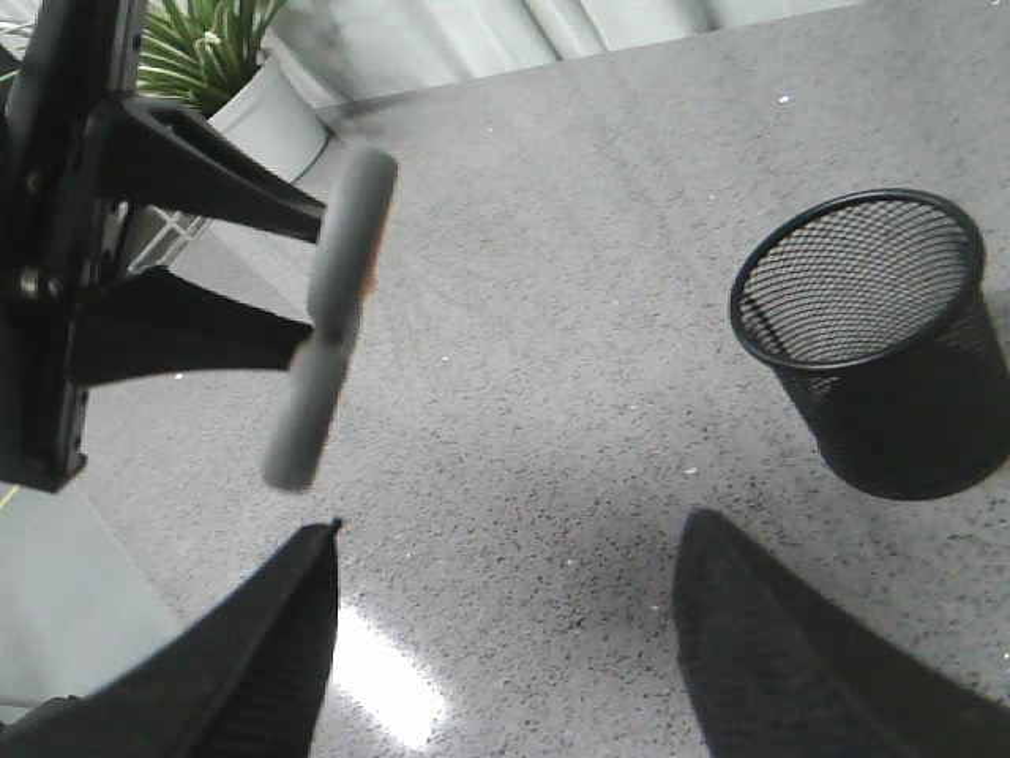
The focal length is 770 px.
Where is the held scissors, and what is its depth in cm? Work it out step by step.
Pixel: (330, 318)
Edges: (287, 489), (372, 149)
Size in pixels = sqrt((372 - 287)**2 + (489 - 149)**2) = 350 px
Real size ~ 7.5 cm
Distance = focal length * real size / size in pixels = 770 * 7.5 / 350 = 16.5 cm
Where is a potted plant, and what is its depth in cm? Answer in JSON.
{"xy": [221, 71], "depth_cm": 97.5}
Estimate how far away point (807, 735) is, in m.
0.070
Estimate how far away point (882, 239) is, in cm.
31.3
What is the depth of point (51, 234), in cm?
21.1
